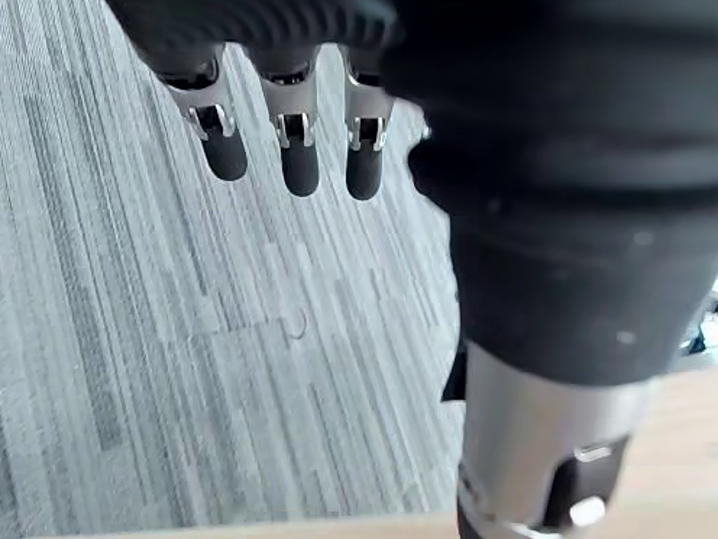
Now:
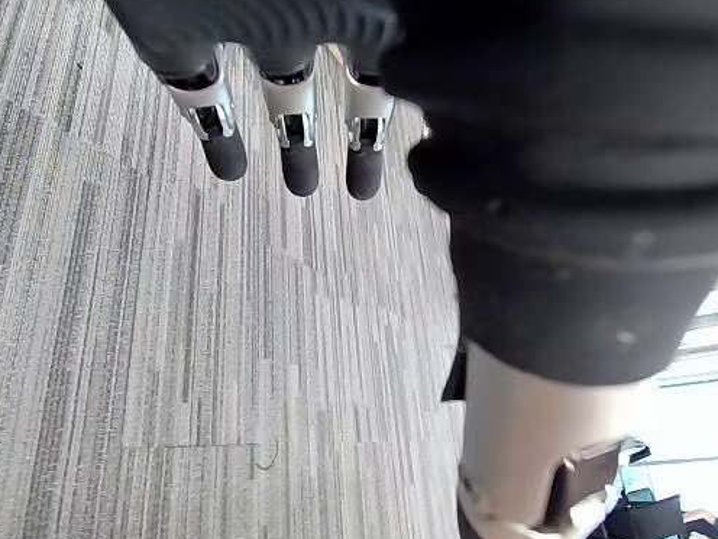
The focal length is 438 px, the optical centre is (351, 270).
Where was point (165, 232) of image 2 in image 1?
[128, 136]
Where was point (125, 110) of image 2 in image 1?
[37, 8]
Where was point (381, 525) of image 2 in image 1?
[416, 364]
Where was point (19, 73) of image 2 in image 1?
out of view
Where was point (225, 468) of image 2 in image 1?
[261, 343]
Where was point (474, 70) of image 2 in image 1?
on the gripper
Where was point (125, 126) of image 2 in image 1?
[43, 26]
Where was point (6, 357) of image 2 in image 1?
[19, 285]
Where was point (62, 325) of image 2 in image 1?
[61, 246]
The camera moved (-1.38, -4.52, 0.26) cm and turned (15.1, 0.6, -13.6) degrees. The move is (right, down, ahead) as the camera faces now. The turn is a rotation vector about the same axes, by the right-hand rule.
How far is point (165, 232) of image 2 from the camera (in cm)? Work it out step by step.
In image 1: (128, 136)
Lens distortion: small
Without the rotation = (128, 136) rotated by (-15.1, -0.6, 13.6) degrees = (158, 208)
Parallax in y = 208 − 232 = -24 px
Pixels from centre = 208 − 270 = -62 px
Depth = (focal length × move down − pixels from centre × move ahead) / parallax = (438 × (-4.52) − (-62) × 0.26) / (-24) = (-1979.76 − (-16.12)) / (-24) = -1963.64 / (-24) = 81.8 cm
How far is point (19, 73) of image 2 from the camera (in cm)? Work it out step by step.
In image 1: out of view, so can't triangulate
Estimated depth ≈ 65.3 cm
